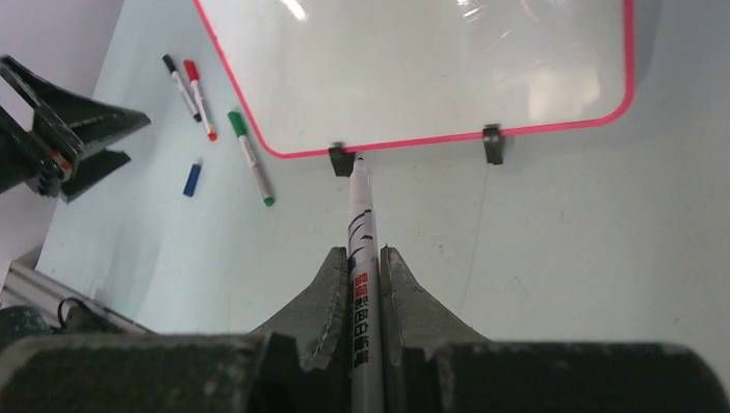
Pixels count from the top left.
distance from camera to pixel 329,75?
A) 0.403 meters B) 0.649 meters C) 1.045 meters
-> A
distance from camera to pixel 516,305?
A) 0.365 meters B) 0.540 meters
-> A
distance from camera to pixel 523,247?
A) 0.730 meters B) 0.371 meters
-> B
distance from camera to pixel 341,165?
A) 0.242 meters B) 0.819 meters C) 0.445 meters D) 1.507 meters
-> C
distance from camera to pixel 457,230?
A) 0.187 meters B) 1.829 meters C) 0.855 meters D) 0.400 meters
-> D
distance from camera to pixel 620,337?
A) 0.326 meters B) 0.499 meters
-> A
